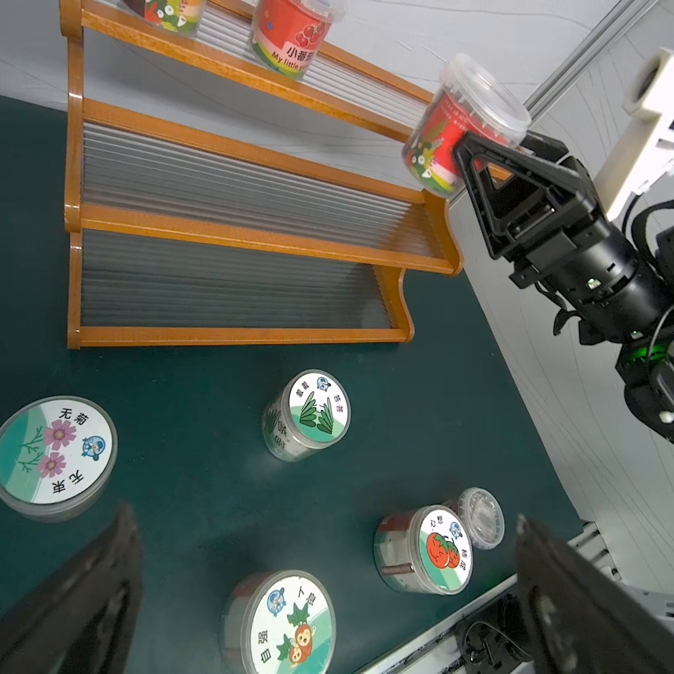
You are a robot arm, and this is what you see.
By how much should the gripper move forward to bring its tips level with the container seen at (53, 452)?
That'd be 158 mm.
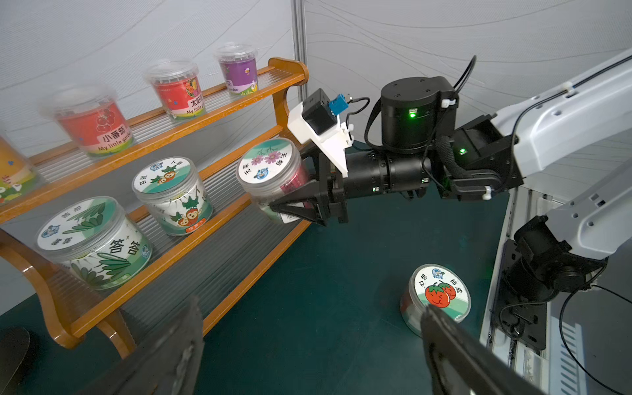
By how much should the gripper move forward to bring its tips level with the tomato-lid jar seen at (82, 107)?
That'd be 179 mm.
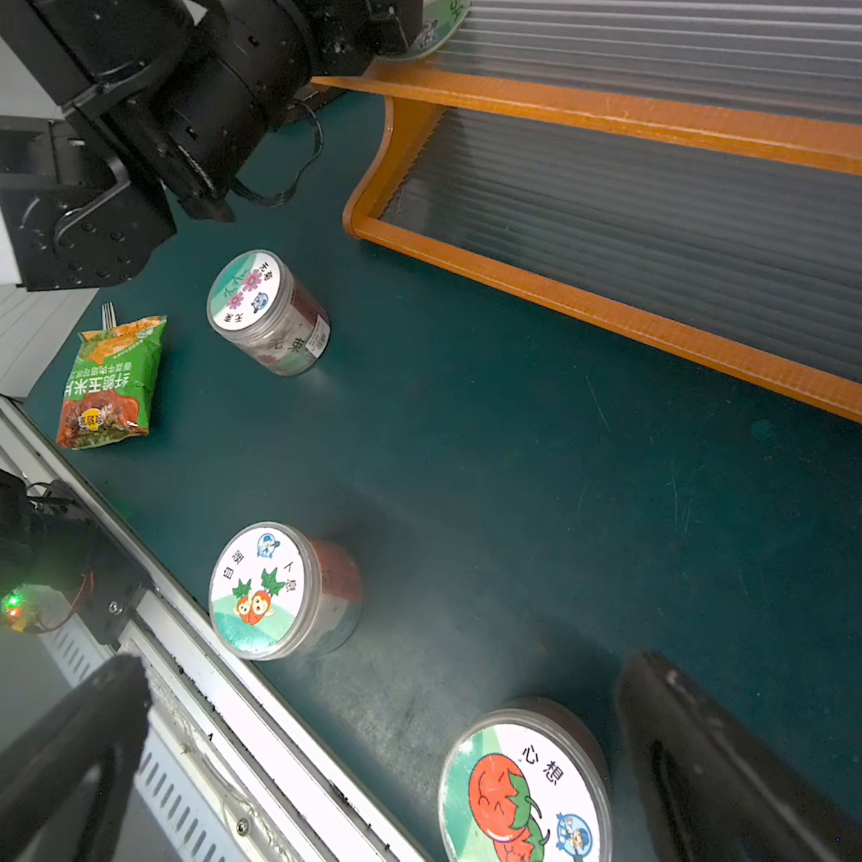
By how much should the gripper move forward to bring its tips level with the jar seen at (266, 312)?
That'd be 357 mm.
